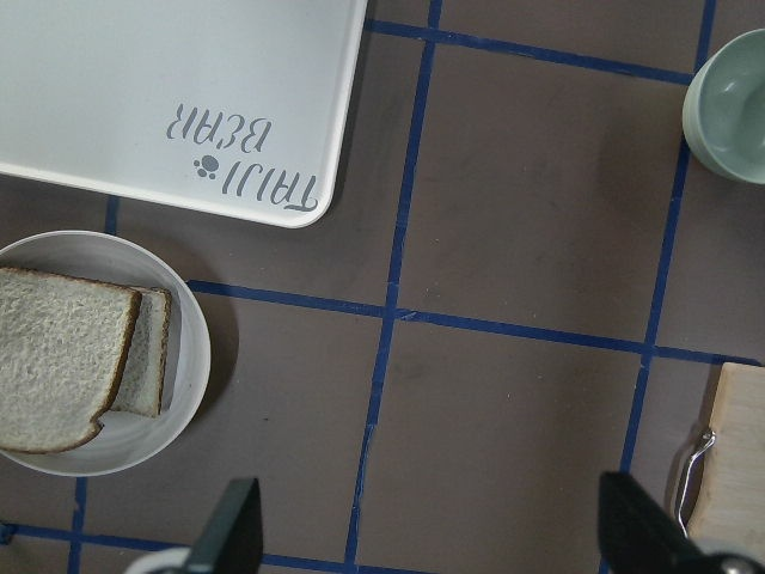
- Does reaching the bread @ (67, 325) mean moving the hand left or right? Return JSON.
- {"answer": "left"}
- By how much should the gripper move forward to bring its tips level with the bread @ (67, 325) in m? Return JSON.
- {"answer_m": 0.293}
